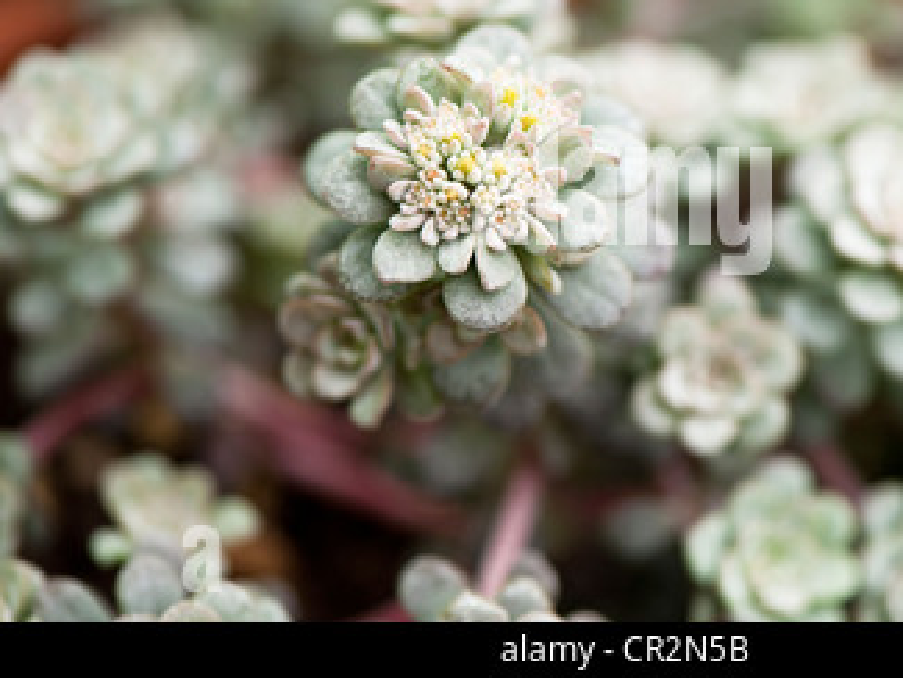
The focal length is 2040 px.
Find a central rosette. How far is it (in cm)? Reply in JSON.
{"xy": [468, 179], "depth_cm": 16.5}
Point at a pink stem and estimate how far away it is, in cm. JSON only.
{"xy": [329, 459], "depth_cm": 22.3}
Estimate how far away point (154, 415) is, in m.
0.227
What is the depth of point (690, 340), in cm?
19.7
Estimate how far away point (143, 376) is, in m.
0.221
